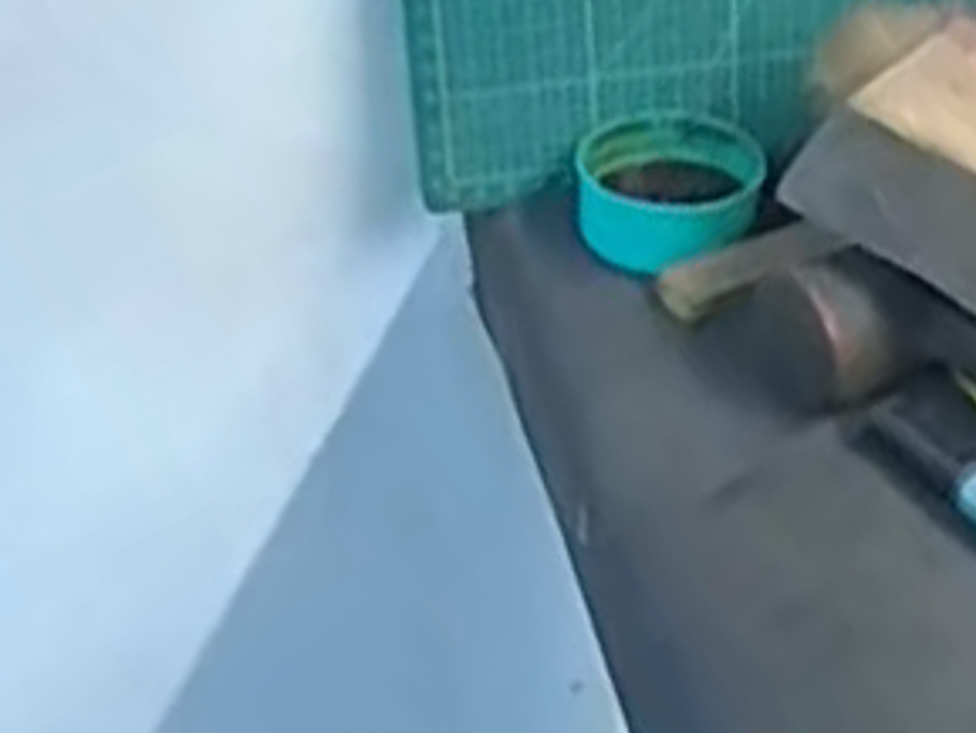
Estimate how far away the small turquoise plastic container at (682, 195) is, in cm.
66.3
